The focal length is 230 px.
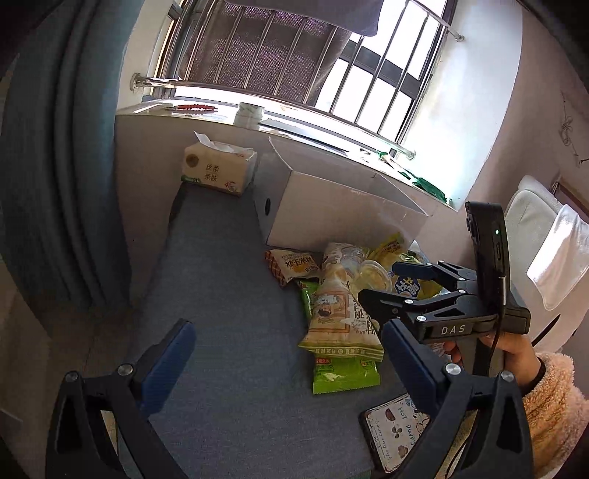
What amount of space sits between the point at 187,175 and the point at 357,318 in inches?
15.54

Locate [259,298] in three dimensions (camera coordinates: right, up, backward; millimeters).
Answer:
(-35, -49, -254)

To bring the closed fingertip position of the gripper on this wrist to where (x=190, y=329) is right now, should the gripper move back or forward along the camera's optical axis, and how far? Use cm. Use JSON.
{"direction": "back", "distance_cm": 3.1}

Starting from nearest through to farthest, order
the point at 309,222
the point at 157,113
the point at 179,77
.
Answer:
the point at 309,222
the point at 157,113
the point at 179,77

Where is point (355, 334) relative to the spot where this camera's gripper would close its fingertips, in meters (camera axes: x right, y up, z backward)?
(0.060, -0.037, -0.061)

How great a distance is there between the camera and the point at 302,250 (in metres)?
0.35

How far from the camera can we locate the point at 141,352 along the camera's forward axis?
0.16m

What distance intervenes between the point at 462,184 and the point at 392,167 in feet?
1.01

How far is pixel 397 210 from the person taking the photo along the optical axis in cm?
33.9

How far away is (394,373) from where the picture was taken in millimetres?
224

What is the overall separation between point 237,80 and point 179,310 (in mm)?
910

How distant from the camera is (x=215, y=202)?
1.265ft

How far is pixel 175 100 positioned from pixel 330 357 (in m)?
1.08

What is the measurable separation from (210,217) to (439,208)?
0.76m

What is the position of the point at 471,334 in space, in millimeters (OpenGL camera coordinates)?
(139, -60, -125)

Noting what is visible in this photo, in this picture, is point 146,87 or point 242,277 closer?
point 242,277

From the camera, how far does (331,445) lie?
0.469 feet

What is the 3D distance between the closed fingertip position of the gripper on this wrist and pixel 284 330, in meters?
0.11

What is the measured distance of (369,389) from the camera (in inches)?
7.85

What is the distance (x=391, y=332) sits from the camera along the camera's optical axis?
97mm

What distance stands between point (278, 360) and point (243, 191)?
33.6 centimetres

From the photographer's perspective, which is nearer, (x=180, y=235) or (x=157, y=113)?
(x=180, y=235)

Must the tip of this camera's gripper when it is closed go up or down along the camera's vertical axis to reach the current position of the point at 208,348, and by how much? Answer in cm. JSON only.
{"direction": "down", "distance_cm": 5.0}

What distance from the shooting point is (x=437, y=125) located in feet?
2.57

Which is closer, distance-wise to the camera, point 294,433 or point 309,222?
point 294,433

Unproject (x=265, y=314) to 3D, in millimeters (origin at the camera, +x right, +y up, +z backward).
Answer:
(-27, -64, -240)

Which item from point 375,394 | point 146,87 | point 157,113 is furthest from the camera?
point 146,87
